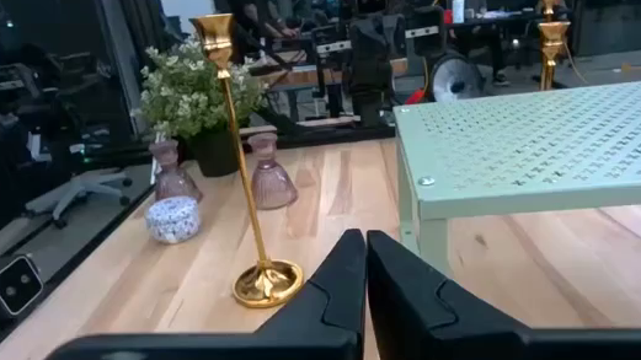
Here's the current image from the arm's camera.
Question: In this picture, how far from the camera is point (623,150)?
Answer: It's roughly 23.5 cm from the lens.

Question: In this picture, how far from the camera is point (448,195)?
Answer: It's roughly 21.1 cm from the lens.

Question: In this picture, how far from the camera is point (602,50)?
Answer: It's roughly 385.3 cm from the lens.

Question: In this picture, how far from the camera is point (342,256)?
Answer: It's roughly 8.7 cm from the lens.

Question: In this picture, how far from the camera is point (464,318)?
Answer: It's roughly 6.0 cm from the lens.

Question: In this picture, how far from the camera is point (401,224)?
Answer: It's roughly 44.7 cm from the lens.

